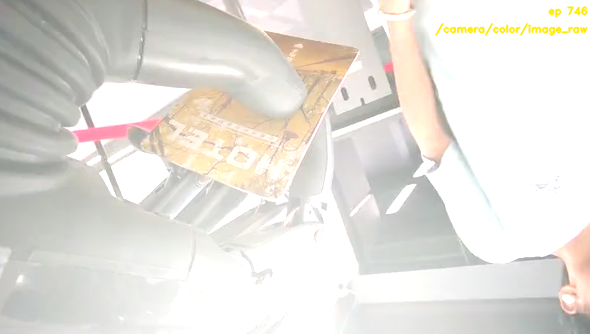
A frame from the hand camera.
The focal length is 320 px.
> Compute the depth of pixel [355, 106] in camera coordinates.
112.3 cm
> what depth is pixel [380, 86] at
109.8 cm
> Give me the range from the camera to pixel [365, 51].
111.4 cm
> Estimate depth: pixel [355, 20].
111.9 cm
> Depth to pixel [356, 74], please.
112.5 cm
